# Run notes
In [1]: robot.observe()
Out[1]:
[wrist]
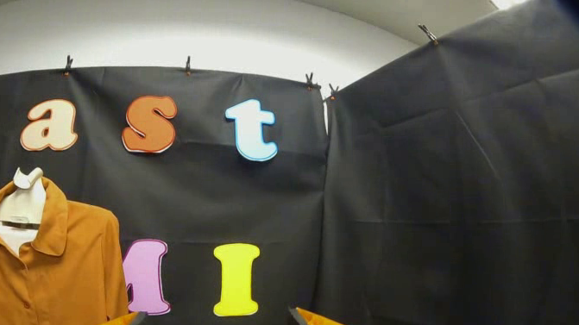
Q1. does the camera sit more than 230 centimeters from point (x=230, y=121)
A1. no

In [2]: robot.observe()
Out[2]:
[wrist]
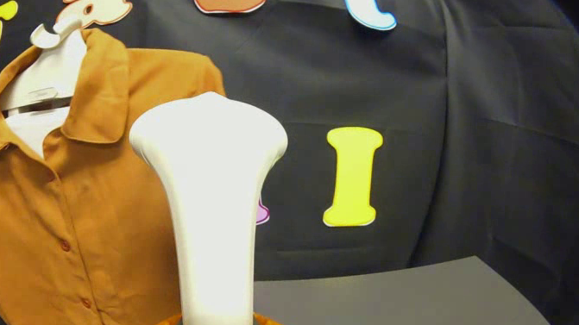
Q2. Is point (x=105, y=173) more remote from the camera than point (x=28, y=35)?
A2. no

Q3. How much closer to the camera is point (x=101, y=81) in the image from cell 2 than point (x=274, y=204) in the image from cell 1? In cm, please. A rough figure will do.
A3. 84 centimeters

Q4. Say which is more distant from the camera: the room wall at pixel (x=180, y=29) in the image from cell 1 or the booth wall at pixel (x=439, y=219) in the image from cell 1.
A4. the room wall

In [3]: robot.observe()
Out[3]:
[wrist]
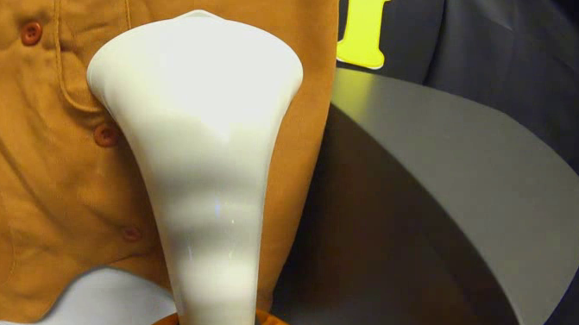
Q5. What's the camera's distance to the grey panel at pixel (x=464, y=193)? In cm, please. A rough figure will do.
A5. 12 centimeters

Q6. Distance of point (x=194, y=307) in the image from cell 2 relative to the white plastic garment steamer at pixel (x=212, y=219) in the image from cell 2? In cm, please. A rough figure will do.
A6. 4 centimeters

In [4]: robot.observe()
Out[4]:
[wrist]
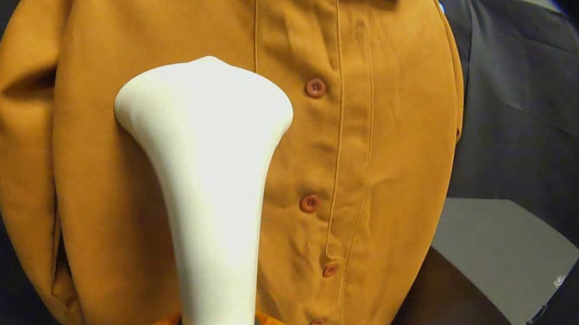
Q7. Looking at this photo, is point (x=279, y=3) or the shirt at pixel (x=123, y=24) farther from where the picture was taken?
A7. point (x=279, y=3)

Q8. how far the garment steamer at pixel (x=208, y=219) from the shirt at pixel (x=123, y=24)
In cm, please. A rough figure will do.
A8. 14 centimeters

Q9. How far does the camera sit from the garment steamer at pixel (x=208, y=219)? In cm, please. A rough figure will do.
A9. 11 centimeters

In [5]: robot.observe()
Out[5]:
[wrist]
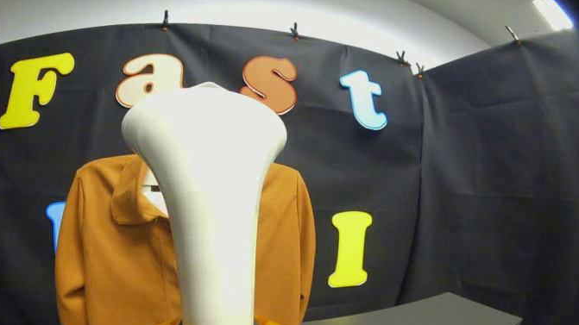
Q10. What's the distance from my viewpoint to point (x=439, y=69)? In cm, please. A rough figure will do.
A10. 116 centimeters

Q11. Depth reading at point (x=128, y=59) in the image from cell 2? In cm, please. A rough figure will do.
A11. 26 centimeters

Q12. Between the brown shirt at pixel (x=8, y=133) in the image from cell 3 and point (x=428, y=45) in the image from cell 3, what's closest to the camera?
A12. the brown shirt at pixel (x=8, y=133) in the image from cell 3

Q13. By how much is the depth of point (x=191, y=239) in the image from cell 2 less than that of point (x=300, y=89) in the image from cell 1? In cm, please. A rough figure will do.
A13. 119 centimeters

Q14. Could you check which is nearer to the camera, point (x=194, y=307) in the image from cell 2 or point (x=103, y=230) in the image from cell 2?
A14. point (x=194, y=307) in the image from cell 2

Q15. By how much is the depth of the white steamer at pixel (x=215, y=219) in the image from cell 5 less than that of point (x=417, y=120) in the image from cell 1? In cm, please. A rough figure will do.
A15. 76 centimeters

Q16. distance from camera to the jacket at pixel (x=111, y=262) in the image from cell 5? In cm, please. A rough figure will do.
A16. 33 centimeters

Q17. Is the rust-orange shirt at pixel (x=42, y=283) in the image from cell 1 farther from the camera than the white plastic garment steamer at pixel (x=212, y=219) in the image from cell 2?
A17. yes

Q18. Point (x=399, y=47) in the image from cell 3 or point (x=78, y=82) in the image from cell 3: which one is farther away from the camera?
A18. point (x=399, y=47) in the image from cell 3

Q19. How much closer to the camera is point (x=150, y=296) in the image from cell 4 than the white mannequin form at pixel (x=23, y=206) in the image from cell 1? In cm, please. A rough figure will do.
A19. 21 centimeters

